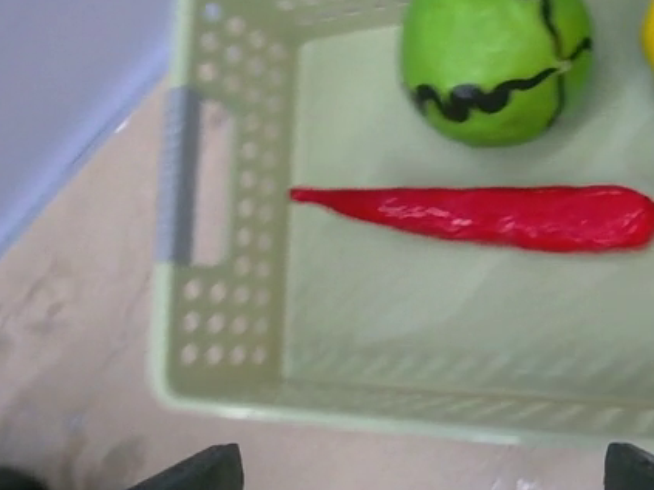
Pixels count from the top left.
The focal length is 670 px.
Question: Need to know if pixel <523, 470> is further from the camera than pixel <297, 5>.
Answer: No

Question: Can you tell how far the chili seen at <487, 215> is from the camera in centimetres?
Answer: 29.4 cm

Question: From pixel <347, 282>, how far is the chili seen at <487, 215> in centimetres?
Answer: 9.1 cm

Question: Say the depth of pixel <23, 291>. (Unit: centimetres)
Answer: 49.5 cm

Question: Tell which is farther away: pixel <549, 108> or pixel <13, 479>.
Answer: Pixel <13, 479>

